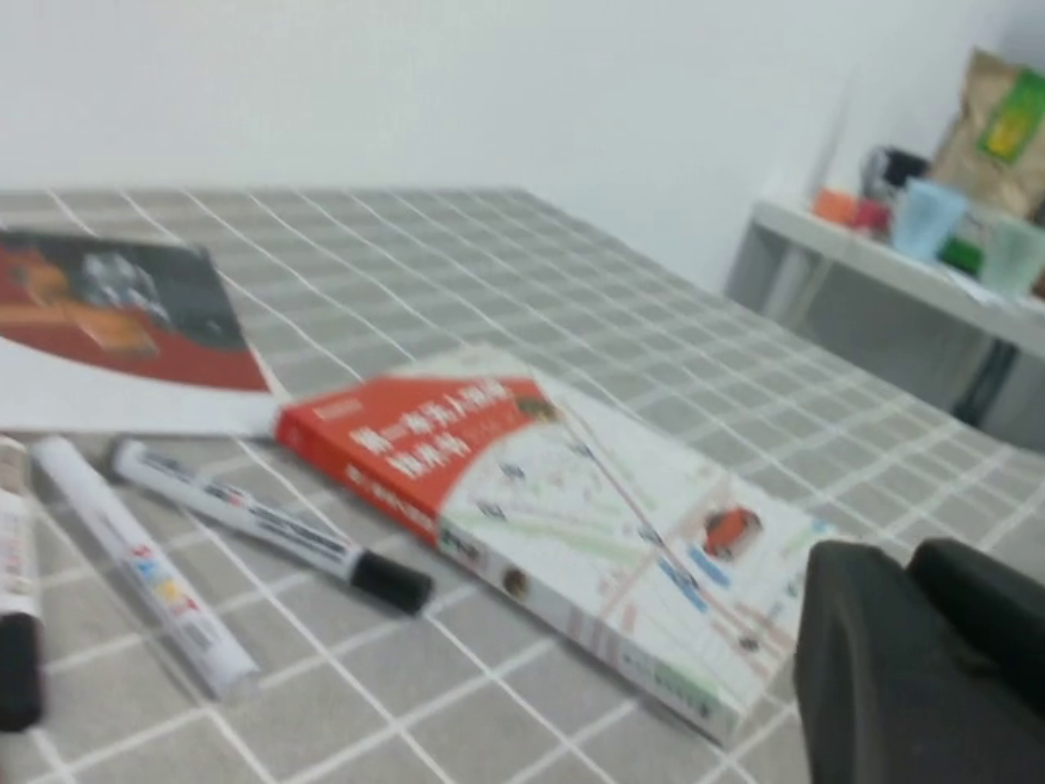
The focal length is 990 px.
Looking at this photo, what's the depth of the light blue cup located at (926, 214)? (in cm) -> The light blue cup located at (926, 214) sits 127.2 cm from the camera.
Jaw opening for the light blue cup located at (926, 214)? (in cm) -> The span of the light blue cup located at (926, 214) from edge to edge is 7.5 cm.
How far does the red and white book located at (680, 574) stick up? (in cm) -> The red and white book located at (680, 574) rises 1.8 cm from the table.
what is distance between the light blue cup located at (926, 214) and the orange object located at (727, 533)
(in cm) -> As the crow flies, the light blue cup located at (926, 214) to the orange object located at (727, 533) is 94.9 cm.
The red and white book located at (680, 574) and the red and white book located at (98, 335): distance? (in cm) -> The segment joining the red and white book located at (680, 574) and the red and white book located at (98, 335) has a length of 31.1 cm.
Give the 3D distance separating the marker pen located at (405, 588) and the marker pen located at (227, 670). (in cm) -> The vector from the marker pen located at (405, 588) to the marker pen located at (227, 670) has a length of 8.2 cm.
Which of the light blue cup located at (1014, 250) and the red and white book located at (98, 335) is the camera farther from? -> Of the light blue cup located at (1014, 250) and the red and white book located at (98, 335), the camera is farther from the light blue cup.
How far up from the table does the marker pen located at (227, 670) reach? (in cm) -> The marker pen located at (227, 670) stands 1.5 cm high.
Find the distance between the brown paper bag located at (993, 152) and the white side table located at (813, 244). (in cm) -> A string stretched from the brown paper bag located at (993, 152) to the white side table located at (813, 244) would measure 25.0 cm.
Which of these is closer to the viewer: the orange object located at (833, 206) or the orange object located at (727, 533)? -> Comparing the orange object located at (833, 206) with the orange object located at (727, 533), the nearer to the camera is the orange object located at (727, 533).
